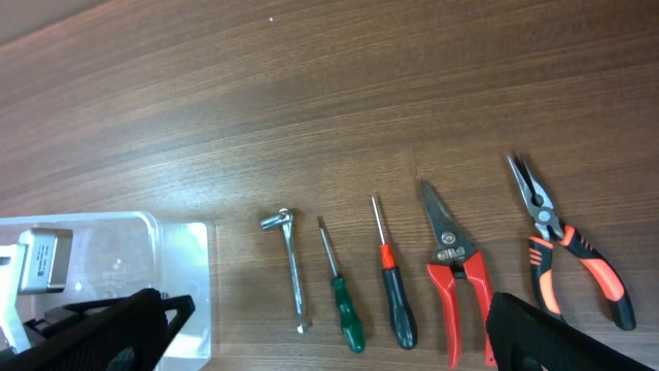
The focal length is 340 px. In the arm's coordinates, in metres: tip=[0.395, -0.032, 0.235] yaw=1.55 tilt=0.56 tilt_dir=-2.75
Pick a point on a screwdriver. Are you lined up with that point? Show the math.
Screwdriver: at (402, 315)
Spot straight below the gripper: (386, 239)
Gap right in the picture ≈ 0.015 m
Gap up in the picture ≈ -0.068 m
Picture right, in the arm's axes = (cos(yaw), sin(yaw)) = (cos(1.55), sin(1.55)) = (0.021, 1.000)
Picture up, in the arm's axes = (-sin(yaw), cos(yaw)) = (-1.000, 0.021)
Move = gap right · picture right + gap up · picture up = 0.015 · (0.021, 1.000) + (-0.068) · (-1.000, 0.021) = (0.068, 0.014) m
New position = tip + move = (0.395, -0.032) + (0.068, 0.014) = (0.463, -0.018) m
Length of the move = √(0.068² + 0.014²) = 0.069 m
Lined up (within 0.02 m)? 0.069 ≥ 0.02, so no
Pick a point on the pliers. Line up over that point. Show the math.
Pliers: at (456, 259)
Spot straight below the gripper: (386, 239)
Gap right in the picture ≈ 0.064 m
Gap up in the picture ≈ -0.015 m
Picture right, in the arm's axes = (cos(yaw), sin(yaw)) = (cos(1.55), sin(1.55)) = (0.021, 1.000)
Picture up, in the arm's axes = (-sin(yaw), cos(yaw)) = (-1.000, 0.021)
Move = gap right · picture right + gap up · picture up = 0.064 · (0.021, 1.000) + (-0.015) · (-1.000, 0.021) = (0.016, 0.064) m
New position = tip + move = (0.395, -0.032) + (0.016, 0.064) = (0.411, 0.032) m
Length of the move = √(0.016² + 0.064²) = 0.066 m
Lined up before the move (within 0.02 m)? 0.066 ≥ 0.02, so no
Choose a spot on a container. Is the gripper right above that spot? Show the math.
Container: at (138, 251)
Spot straight below the gripper: (386, 239)
Gap right in the picture ≈ -0.307 m
Gap up in the picture ≈ -0.025 m
Picture right, in the arm's axes = (cos(yaw), sin(yaw)) = (cos(1.55), sin(1.55)) = (0.021, 1.000)
Picture up, in the arm's axes = (-sin(yaw), cos(yaw)) = (-1.000, 0.021)
Move = gap right · picture right + gap up · picture up = -0.307 · (0.021, 1.000) + (-0.025) · (-1.000, 0.021) = (0.019, -0.308) m
New position = tip + move = (0.395, -0.032) + (0.019, -0.308) = (0.414, -0.340) m
Length of the move = √(0.019² + (-0.308)²) = 0.309 m
Lined up (within 0.02 m)? 0.309 ≥ 0.02, so no
